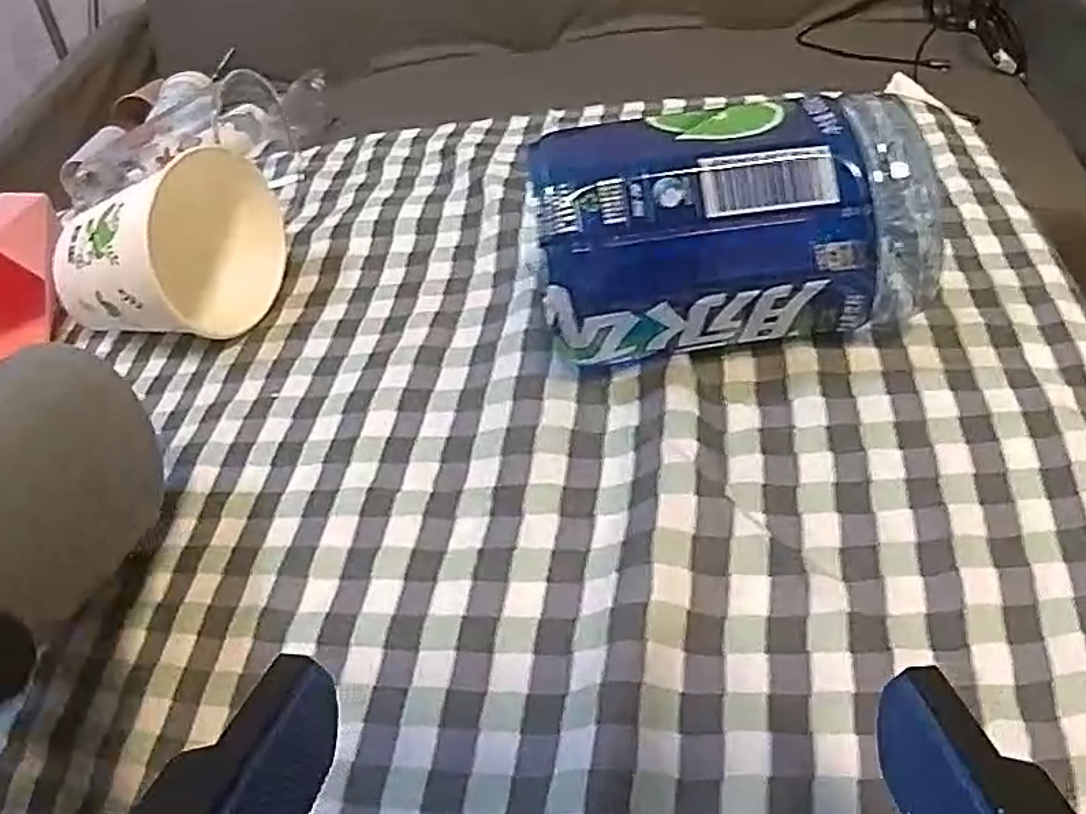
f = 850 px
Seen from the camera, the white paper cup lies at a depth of 10.6 inches.
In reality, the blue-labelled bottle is 2.7 inches wide.
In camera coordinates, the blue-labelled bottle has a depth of 8.2 inches.
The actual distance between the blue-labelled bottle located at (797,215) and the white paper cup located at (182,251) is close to 8.2 inches.
